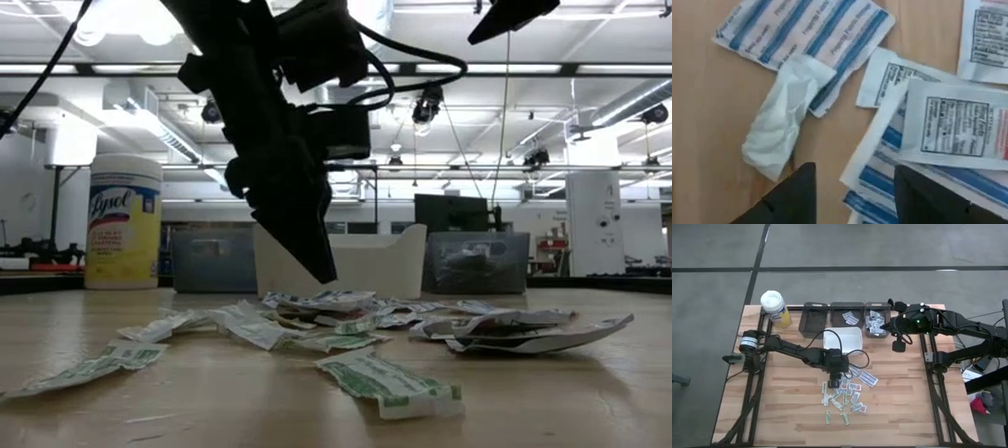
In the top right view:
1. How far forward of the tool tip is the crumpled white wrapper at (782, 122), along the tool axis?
That'd be 3 cm.
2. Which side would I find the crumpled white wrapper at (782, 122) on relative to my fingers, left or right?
left
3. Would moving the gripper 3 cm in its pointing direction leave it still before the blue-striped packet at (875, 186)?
No
